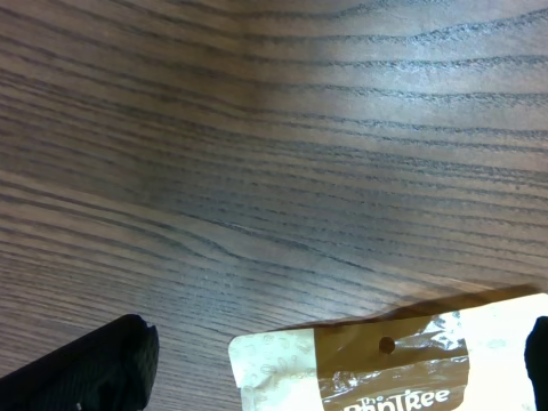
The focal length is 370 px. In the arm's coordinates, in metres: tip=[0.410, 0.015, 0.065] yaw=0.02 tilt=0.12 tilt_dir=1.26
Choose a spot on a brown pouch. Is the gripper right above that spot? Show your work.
Brown pouch: pixel (440, 361)
Going straight down, the gripper lands at: (320, 229)
Offset right in the image ≈ 0.055 m
Offset up in the image ≈ -0.060 m
Image right, in the arm's axes = (cos(yaw), sin(yaw)) = (cos(0.02), sin(0.02)) = (1.000, 0.020)
Image up, in the arm's axes = (-sin(yaw), cos(yaw)) = (-0.020, 1.000)
Move = offset right · image right + offset up · image up = 0.055 · (1.000, 0.020) + (-0.060) · (-0.020, 1.000) = (0.056, -0.059) m
Goal = tip + move = (0.410, 0.015) + (0.056, -0.059) = (0.466, -0.044) m
Distance to move = √(0.056² + (-0.059)²) = 0.081 m
Lined up (within 0.02 m)? 0.081 ≥ 0.02, so no
